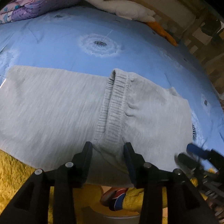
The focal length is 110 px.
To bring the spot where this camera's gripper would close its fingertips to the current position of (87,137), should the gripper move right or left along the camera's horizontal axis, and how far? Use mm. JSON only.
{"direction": "left", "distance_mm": 25}

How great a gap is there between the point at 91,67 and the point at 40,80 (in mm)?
107

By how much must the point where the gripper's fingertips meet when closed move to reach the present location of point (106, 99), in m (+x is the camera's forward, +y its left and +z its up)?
(0.030, 0.002, 0.061)

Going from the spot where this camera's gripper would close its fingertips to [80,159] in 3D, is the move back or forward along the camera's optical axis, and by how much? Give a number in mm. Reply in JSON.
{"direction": "back", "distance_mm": 45}

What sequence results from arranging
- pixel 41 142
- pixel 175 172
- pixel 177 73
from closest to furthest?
1. pixel 175 172
2. pixel 41 142
3. pixel 177 73

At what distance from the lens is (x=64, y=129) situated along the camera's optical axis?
122 mm

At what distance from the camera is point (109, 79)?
0.567ft

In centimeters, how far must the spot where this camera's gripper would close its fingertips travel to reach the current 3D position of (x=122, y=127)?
3.1

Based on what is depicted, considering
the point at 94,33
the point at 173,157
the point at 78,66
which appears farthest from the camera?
the point at 94,33

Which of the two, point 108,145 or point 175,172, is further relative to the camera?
point 108,145

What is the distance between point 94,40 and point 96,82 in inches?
7.57

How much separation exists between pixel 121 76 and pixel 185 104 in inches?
6.95

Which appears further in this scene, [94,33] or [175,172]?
[94,33]

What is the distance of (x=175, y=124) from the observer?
0.180m

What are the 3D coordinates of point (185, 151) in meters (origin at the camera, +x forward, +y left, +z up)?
(0.158, -0.143, -0.074)

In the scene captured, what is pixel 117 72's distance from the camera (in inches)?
6.45

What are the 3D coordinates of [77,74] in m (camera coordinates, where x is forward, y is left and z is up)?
(0.166, 0.058, 0.065)

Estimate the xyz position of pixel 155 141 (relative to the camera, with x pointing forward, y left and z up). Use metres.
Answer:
(0.150, -0.068, -0.045)

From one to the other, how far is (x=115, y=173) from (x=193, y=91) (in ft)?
1.549

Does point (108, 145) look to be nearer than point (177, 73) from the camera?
Yes

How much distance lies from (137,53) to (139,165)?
0.346 metres

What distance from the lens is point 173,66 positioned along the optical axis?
390 mm

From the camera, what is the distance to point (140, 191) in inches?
12.24

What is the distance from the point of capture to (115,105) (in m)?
0.147

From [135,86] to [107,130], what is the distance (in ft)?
0.295

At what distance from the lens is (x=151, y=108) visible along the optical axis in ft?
0.562

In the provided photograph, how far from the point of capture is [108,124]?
134 millimetres
